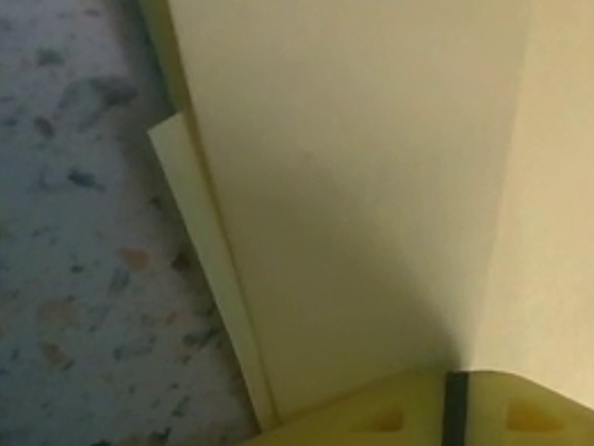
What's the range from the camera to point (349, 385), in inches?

about 3.5 in

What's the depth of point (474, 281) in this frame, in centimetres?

about 9.4 cm

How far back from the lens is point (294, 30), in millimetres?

about 73 mm

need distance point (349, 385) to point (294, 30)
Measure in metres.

about 0.036 m

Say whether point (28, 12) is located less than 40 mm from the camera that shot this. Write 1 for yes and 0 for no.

0

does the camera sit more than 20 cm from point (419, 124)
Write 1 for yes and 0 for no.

0

